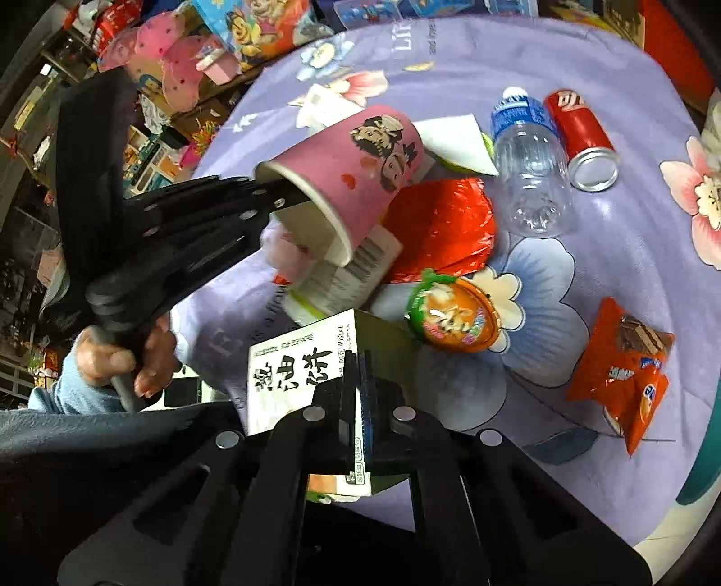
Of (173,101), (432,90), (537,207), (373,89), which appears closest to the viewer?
(537,207)

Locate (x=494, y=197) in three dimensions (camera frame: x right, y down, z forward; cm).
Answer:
(12.2, -8.2, 21.3)

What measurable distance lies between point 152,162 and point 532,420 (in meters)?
2.18

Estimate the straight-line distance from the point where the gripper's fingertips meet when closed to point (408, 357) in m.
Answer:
0.07

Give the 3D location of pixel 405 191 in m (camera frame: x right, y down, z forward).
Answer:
(0.042, -0.083, 0.222)

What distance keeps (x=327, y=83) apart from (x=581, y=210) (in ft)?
1.47

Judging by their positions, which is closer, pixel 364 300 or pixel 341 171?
pixel 341 171

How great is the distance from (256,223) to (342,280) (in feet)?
0.31

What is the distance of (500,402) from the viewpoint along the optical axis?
16.4 cm

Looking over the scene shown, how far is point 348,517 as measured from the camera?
0.566ft

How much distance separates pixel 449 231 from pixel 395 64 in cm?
35.4

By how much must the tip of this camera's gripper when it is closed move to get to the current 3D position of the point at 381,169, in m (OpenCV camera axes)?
(0.011, -0.098, 0.003)

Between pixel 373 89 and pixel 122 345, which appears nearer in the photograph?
pixel 122 345

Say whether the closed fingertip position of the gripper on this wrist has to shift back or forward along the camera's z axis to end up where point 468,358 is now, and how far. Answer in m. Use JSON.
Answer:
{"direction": "forward", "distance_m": 0.056}

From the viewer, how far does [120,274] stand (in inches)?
3.03

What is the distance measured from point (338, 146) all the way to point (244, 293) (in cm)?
21.2

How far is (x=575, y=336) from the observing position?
6.00 inches

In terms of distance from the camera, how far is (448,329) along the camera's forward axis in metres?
0.18

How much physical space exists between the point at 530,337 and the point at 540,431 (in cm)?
7.0

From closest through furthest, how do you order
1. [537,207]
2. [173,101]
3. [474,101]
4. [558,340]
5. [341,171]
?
[341,171] < [558,340] < [537,207] < [474,101] < [173,101]

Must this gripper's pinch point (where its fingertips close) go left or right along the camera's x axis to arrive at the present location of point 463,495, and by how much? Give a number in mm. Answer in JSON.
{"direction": "right", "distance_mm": 22}

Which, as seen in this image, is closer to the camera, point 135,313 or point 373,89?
point 135,313

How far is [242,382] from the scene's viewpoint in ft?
0.70

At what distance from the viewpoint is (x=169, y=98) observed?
642 mm

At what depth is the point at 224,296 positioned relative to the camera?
11.70 inches

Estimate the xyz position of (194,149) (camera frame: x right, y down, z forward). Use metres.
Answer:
(-0.711, -0.614, 0.948)

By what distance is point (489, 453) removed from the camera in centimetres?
5.8
